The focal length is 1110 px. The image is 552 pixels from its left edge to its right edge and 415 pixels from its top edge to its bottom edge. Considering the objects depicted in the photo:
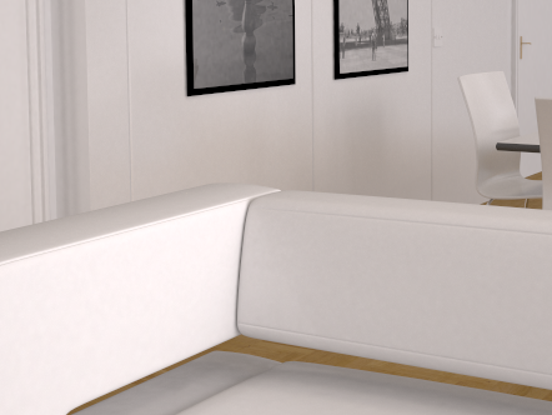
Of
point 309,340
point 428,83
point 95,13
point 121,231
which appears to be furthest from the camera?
point 428,83

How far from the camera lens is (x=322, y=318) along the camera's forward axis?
198 cm

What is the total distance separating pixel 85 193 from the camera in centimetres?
391

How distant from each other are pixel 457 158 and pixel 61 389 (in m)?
5.04

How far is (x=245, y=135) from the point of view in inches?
183

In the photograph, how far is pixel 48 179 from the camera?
3.89 m

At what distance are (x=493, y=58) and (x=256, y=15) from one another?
2.71 metres

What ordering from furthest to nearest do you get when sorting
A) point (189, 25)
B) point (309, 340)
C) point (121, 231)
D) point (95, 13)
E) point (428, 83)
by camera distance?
point (428, 83) → point (189, 25) → point (95, 13) → point (309, 340) → point (121, 231)

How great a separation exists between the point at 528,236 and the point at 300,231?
0.43m

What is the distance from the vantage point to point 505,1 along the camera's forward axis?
6988mm

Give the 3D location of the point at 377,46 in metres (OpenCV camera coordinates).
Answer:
(0.51, -0.81, 5.54)

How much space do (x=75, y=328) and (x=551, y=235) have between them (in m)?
0.76

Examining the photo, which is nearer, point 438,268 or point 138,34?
point 438,268

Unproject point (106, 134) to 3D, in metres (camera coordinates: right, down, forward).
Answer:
(-0.60, -0.26, 3.93)

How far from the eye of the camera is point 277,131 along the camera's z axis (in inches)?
191

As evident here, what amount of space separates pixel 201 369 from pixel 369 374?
337 millimetres

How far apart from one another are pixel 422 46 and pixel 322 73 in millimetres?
1085

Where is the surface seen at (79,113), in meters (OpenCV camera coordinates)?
(-0.68, -0.33, 3.87)

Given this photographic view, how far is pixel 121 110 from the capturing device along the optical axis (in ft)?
13.1

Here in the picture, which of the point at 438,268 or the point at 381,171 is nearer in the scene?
the point at 438,268

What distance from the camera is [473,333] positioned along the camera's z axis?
5.99ft

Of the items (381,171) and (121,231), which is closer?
(121,231)

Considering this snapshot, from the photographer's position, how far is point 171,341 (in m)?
1.94
